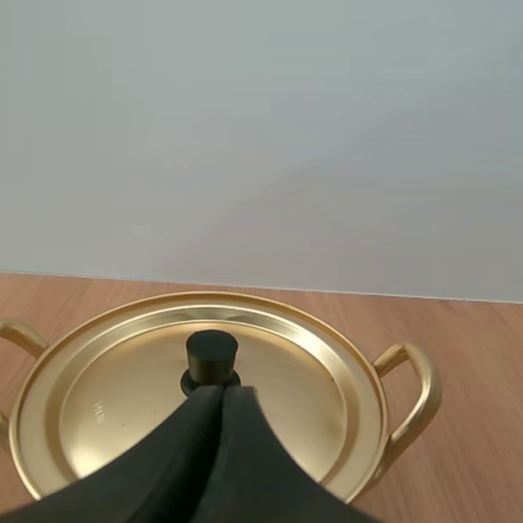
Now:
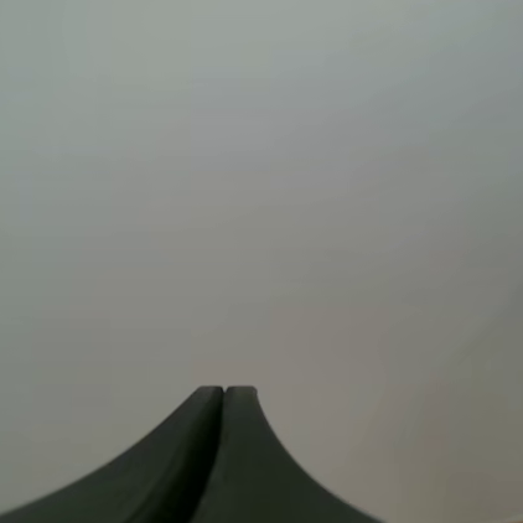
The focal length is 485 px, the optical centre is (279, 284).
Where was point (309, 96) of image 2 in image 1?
out of view
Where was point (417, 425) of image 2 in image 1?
[367, 150]
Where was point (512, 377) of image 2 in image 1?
[488, 124]
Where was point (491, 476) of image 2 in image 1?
[420, 238]
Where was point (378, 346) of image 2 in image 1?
[359, 24]
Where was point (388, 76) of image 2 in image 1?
out of view
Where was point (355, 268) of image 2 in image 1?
out of view
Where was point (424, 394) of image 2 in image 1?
[388, 112]
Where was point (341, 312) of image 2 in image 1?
out of view
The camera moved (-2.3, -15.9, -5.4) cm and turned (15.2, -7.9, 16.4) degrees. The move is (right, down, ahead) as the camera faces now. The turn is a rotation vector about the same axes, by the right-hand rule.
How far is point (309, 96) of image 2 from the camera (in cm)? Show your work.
Match in image 1: out of view, so can't triangulate
Depth ~ 35.4 cm
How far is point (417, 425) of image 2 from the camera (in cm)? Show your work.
Match in image 1: (367, 150)
Lens distortion: small
Without the rotation = (367, 150) rotated by (-15.2, 7.9, -16.4) degrees = (409, 250)
Disparity in y = 250 - 425 = -175 px
Pixels from centre = 250 - 284 = -34 px
Depth = (focal length * move down - pixels from centre * move ahead) / disparity = (485 * (-15.9) - (-34) * (-5.4)) / (-175) = (-7711.5 - 183.6) / (-175) = -7895.1 / (-175) = 45.1 cm
